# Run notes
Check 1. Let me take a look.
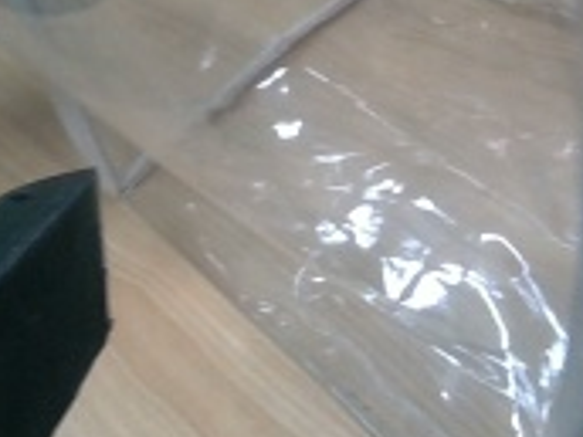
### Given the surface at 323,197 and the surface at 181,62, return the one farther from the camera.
surface at 181,62

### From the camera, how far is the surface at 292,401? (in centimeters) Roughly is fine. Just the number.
25

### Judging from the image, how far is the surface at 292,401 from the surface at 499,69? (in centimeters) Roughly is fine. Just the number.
17

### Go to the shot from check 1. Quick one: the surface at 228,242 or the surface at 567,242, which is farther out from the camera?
surface at 228,242

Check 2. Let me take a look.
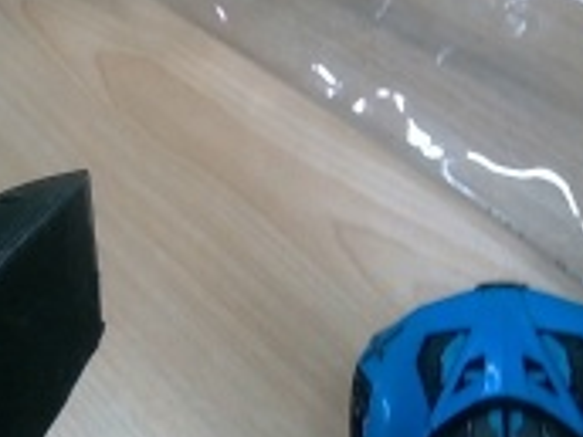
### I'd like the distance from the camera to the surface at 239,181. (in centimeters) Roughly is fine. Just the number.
23

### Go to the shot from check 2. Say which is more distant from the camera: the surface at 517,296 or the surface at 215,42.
surface at 215,42

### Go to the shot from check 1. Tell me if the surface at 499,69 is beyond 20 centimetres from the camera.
Yep.

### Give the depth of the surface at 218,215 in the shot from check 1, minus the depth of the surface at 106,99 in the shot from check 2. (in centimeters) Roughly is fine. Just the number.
4

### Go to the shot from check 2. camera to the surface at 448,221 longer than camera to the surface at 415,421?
Yep.

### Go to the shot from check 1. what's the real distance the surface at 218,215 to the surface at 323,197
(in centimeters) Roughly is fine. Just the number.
5

